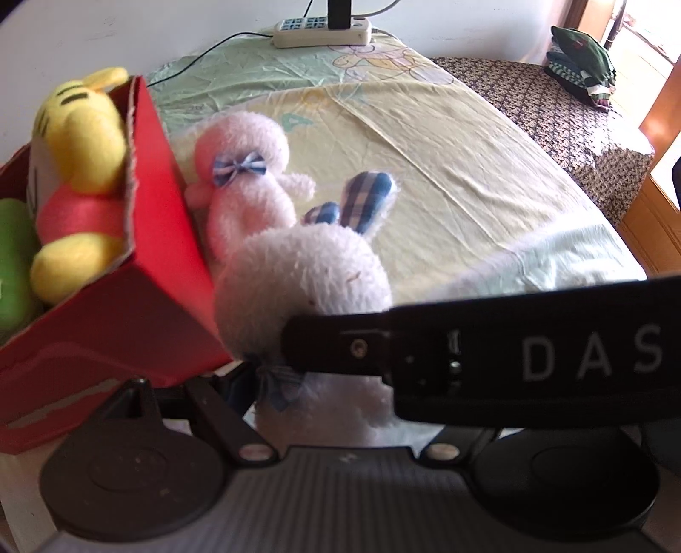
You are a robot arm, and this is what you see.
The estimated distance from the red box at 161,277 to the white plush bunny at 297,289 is 5.6 centimeters.
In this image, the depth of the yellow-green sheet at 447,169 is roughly 28.4 centimeters.
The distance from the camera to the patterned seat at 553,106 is 61.6 centimeters.
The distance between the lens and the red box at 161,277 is 10.6 centimeters.
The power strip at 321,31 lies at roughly 39.5 centimeters from the camera.
